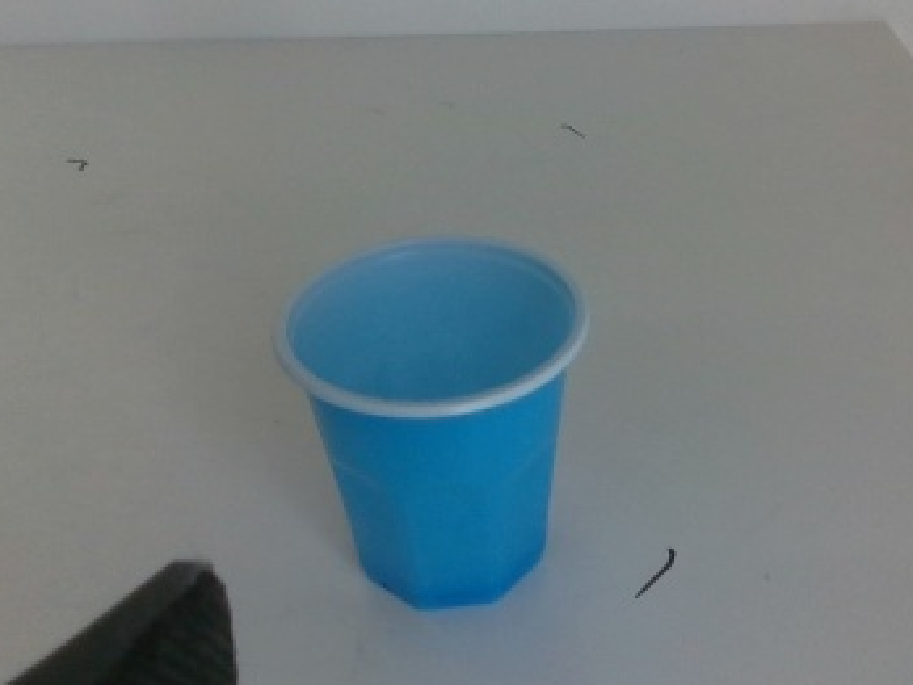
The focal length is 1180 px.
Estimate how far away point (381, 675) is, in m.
0.29
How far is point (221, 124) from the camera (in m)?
0.54
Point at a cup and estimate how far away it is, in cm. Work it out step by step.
Location: (431, 337)
Opposite edges: (396, 245), (527, 569)
Size in the image = sqrt((527 - 396)^2 + (569 - 245)^2) = 349 px
Physical size: about 9.1 cm
Depth = focal length * physical size / size in the image = 1180 * 9.1 / 349 = 30.8 cm
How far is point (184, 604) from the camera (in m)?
0.10
